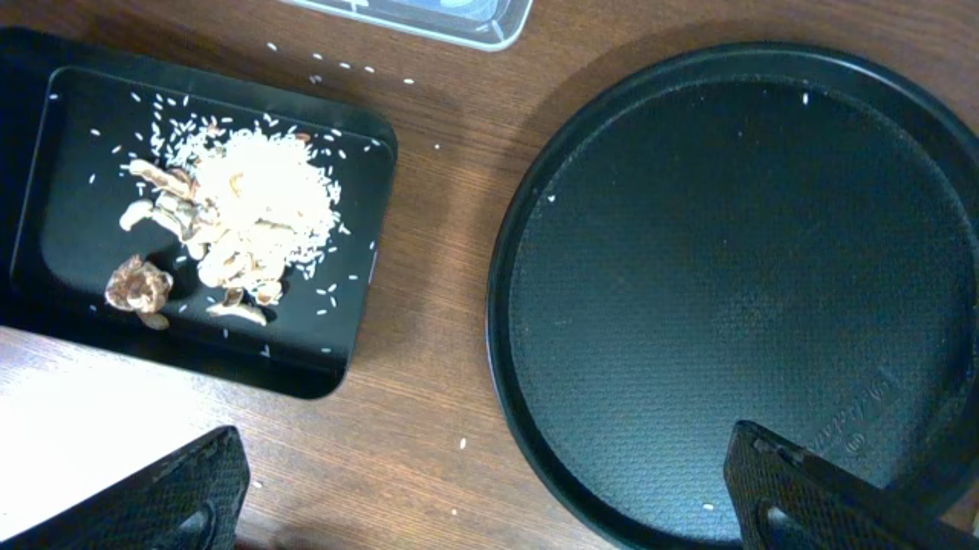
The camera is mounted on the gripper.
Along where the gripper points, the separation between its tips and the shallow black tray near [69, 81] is 29.9 centimeters.
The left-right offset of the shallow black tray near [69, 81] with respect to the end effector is 29.6 centimeters left.
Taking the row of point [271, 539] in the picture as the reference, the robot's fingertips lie above it.
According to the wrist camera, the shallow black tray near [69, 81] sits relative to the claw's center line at 4.3 centimeters up.
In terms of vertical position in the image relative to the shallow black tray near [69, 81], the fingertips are further down.
